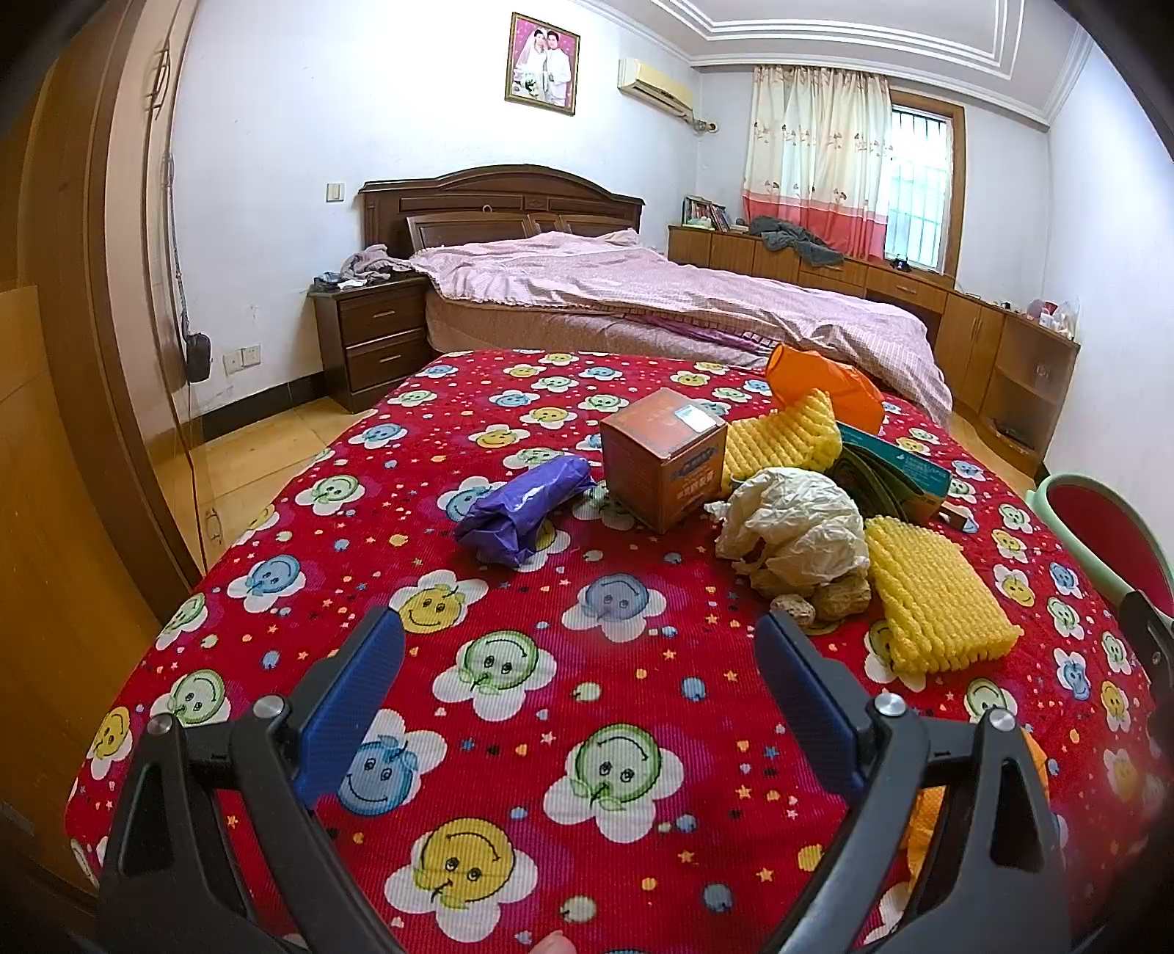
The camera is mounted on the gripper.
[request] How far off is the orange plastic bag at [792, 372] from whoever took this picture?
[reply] 22.9 cm
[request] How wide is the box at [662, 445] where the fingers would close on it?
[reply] 6.7 cm
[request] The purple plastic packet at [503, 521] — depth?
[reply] 18.8 cm
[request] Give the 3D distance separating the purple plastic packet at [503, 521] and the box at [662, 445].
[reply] 7.5 cm
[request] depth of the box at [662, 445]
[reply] 19.2 cm
